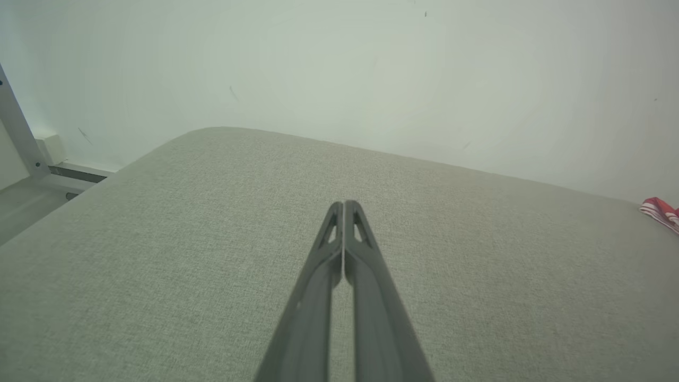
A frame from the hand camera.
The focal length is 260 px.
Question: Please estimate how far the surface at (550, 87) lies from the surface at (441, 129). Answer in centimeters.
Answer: About 24.2cm.

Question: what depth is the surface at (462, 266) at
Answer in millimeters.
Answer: About 255mm.

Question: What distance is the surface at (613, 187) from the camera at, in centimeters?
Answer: About 64.1cm.

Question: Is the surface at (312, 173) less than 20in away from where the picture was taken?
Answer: Yes.

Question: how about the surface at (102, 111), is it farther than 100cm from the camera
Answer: No.

